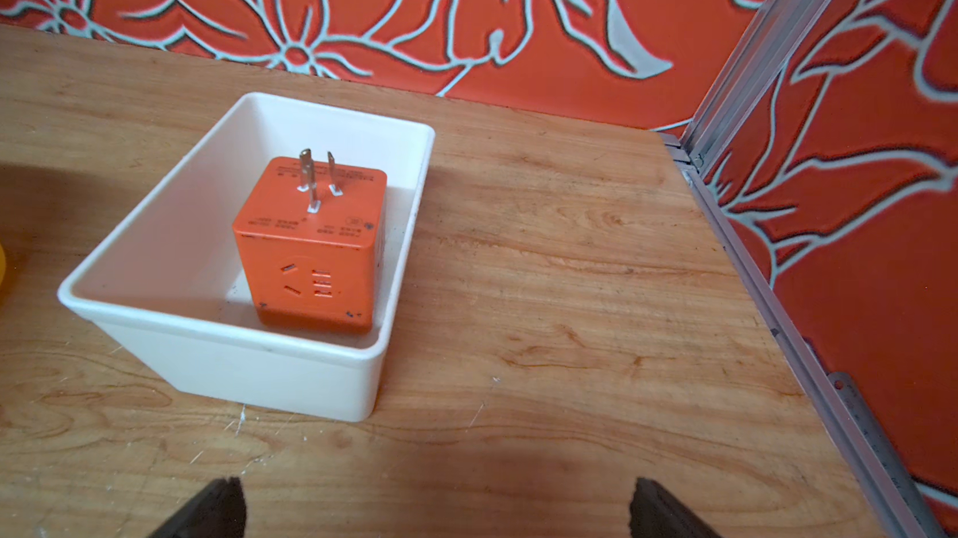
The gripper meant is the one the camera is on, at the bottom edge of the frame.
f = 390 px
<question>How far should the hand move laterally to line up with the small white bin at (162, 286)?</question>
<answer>left: 12.1 cm</answer>
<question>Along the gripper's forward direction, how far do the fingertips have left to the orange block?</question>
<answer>9.2 cm</answer>
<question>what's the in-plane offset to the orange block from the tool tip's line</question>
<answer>left: 5.9 cm / up: 2.3 cm</answer>
